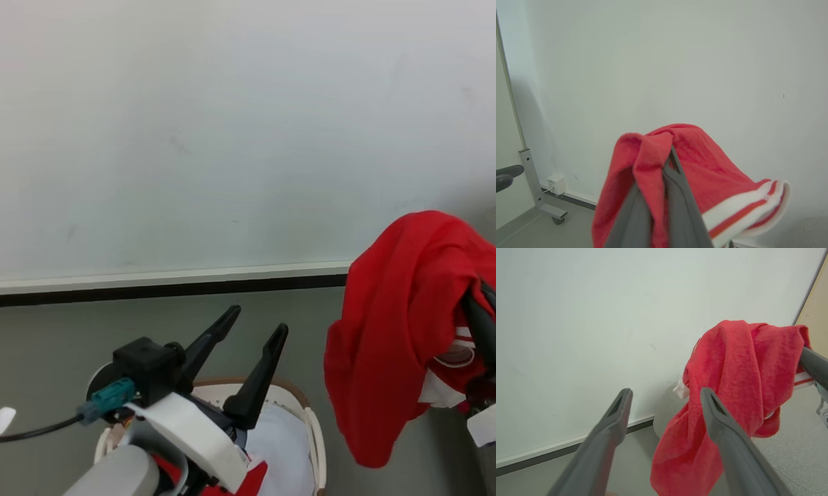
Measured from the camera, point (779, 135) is 45.4 cm away.
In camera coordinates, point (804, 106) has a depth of 41.5 cm.
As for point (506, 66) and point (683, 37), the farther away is point (506, 66).
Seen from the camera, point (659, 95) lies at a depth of 55.7 cm.
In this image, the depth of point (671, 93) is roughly 53.9 cm.
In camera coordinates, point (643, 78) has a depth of 56.3 cm.
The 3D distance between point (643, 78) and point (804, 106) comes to 46.2 cm.
